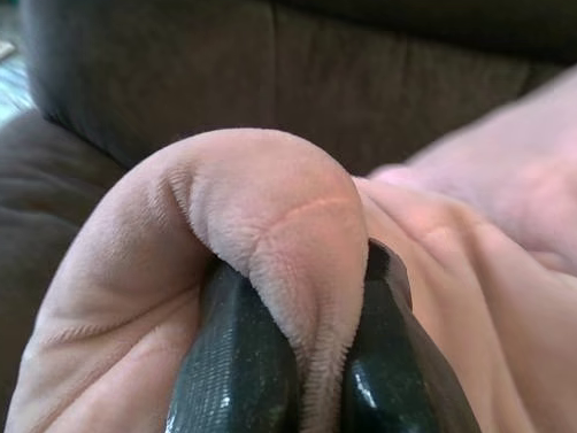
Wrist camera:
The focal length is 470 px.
- the point at 95,368 depth (cm): 9
- measured distance the point at 190,192 to the point at 247,97 (cm): 46
- depth reading for the point at 149,431 (cm): 8
